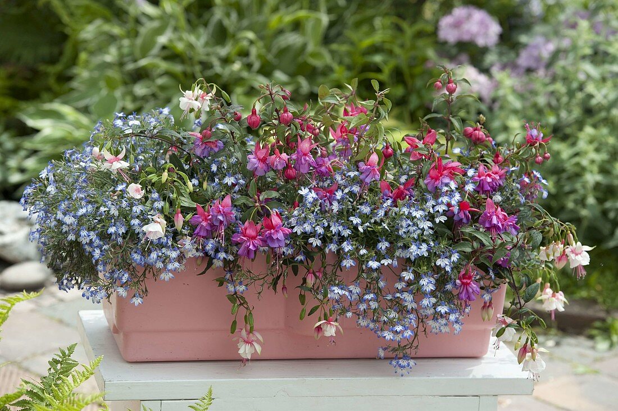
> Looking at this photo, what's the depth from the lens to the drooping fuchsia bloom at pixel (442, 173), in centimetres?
about 157.8 cm
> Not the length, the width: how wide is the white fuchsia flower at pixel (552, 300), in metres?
about 0.047 m
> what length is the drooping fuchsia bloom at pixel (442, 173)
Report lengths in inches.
about 2.3 in
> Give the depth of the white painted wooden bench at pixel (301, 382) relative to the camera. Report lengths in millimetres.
about 1618 mm
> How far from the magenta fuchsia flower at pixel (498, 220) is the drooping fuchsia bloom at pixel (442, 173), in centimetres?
about 10.7 cm
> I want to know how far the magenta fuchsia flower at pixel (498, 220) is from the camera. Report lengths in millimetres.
about 1581 mm
